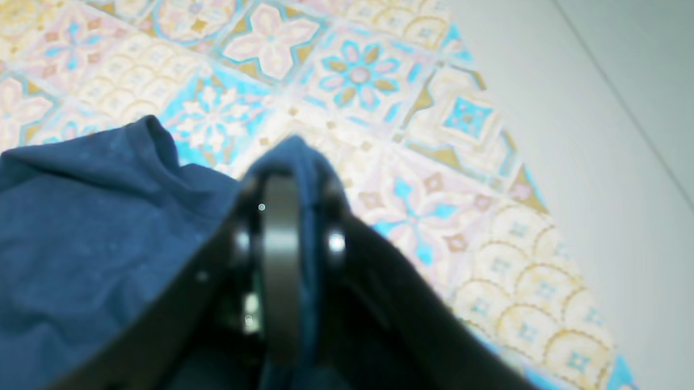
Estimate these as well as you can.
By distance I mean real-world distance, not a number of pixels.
- So how far is pixel 340,144 from pixel 426,45?
- about 0.112 m
- Camera-to-pixel 486,212 range?
- about 0.302 m
- Can you tell how far pixel 340,144 is from the camera?
- about 0.334 m
- How far away does pixel 140,181 sit from the point where this was shot?
- about 0.282 m
